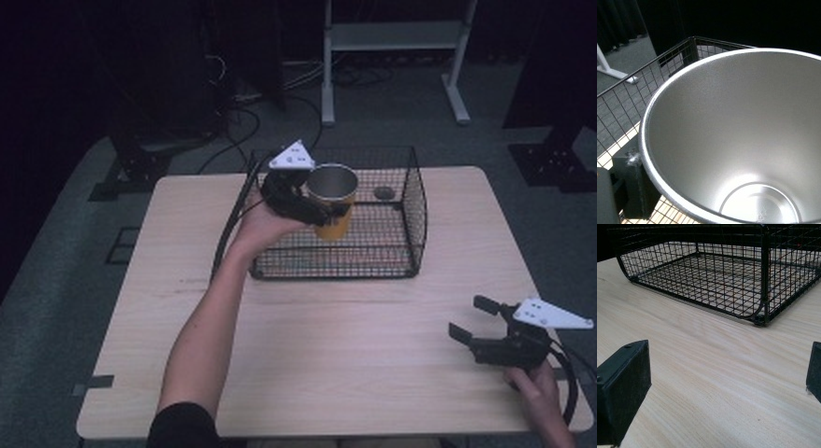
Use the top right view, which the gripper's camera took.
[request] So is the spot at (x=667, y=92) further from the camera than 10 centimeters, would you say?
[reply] no
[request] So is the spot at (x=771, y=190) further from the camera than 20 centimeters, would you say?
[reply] no
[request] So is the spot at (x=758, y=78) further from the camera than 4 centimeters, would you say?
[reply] yes
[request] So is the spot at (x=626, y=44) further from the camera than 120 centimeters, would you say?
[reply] yes
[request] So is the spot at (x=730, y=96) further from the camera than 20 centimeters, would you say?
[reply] no
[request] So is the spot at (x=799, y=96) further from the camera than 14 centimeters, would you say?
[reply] no
